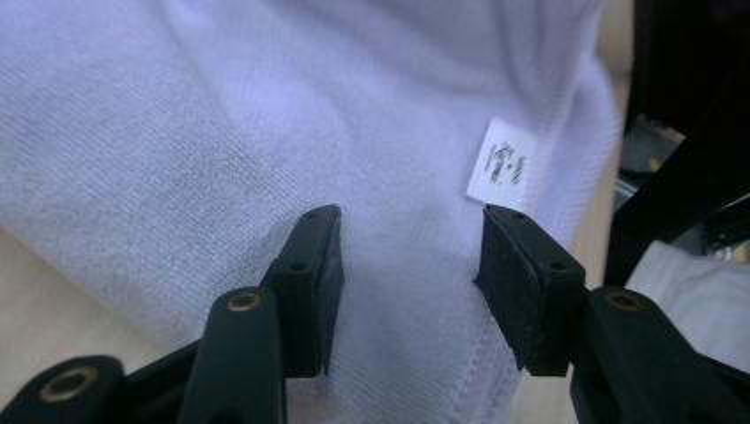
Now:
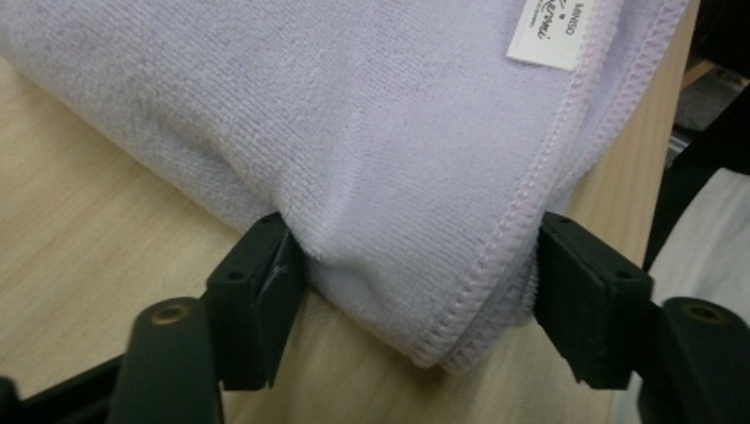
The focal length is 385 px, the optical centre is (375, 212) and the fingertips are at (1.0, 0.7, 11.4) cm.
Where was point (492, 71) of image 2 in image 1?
[451, 211]
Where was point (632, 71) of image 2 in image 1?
[568, 208]
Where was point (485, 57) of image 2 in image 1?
[445, 198]
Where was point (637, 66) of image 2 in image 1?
[572, 205]
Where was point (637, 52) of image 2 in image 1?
[572, 193]
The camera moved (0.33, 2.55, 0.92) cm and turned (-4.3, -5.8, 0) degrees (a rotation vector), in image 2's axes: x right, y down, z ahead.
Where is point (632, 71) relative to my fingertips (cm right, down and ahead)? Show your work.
In image 1: (568, 208)
Lens distortion: small
With the camera's turn undone = (568, 208) rotated by (4.3, 5.8, 0) degrees = (620, 178)
Disparity in y = 178 - 71 = 107 px
Pixels from centre = 178 - 212 = -34 px
Depth = (focal length * move down - pixels from centre * move ahead) / disparity = (385 * 2.55 - (-34) * 0.92) / 107 = (981.75 - (-31.28)) / 107 = 1013.03 / 107 = 9.5 cm
Right of the camera = (x - centre x) * depth / focal length = (632 - 375) * 9.5 / 385 = 6.3 cm
Down from the camera = (y - centre y) * depth / focal length = (71 - 212) * 9.5 / 385 = -3.5 cm
Offset = (right, down, depth) - fingertips = (6.3, -3.5, 9.5) - (1.0, 0.7, 11.4) = (5.3, -4.2, -1.9) cm
Would closing now pinch that exact spot? no
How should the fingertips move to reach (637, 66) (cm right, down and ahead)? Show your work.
In image 1: (572, 205)
Lens distortion: small
With the camera's turn undone = (572, 205) rotated by (4.3, 5.8, 0) degrees = (625, 175)
Disparity in y = 175 - 66 = 109 px
Pixels from centre = 175 - 212 = -37 px
Depth = (focal length * move down - pixels from centre * move ahead) / disparity = (385 * 2.55 - (-37) * 0.92) / 109 = (981.75 - (-34.04)) / 109 = 1015.79 / 109 = 9.3 cm
Right of the camera = (x - centre x) * depth / focal length = (637 - 375) * 9.3 / 385 = 6.3 cm
Down from the camera = (y - centre y) * depth / focal length = (66 - 212) * 9.3 / 385 = -3.5 cm
Offset = (right, down, depth) - fingertips = (6.3, -3.5, 9.3) - (1.0, 0.7, 11.4) = (5.3, -4.2, -2.1) cm
Would closing now pinch that exact spot? no
